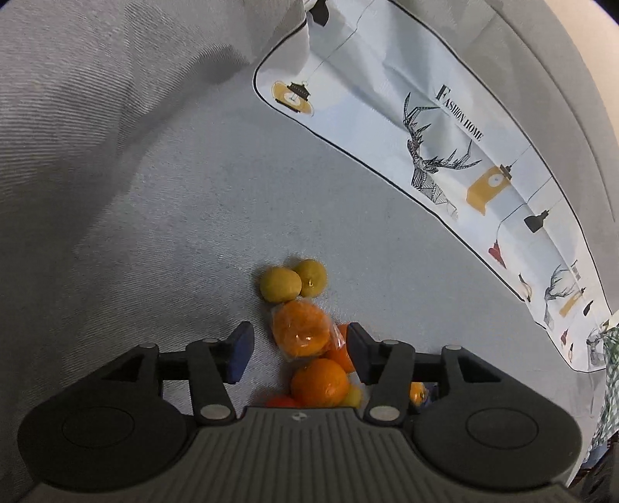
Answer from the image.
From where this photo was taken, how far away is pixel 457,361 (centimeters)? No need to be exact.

8 centimeters

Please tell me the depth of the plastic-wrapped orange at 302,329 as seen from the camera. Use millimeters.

182 millimeters

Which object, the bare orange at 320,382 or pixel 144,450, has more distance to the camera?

the bare orange at 320,382

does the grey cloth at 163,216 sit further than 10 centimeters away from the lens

yes

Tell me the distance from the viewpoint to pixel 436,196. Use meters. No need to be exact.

0.43 meters

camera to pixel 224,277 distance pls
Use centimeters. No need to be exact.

20 centimeters

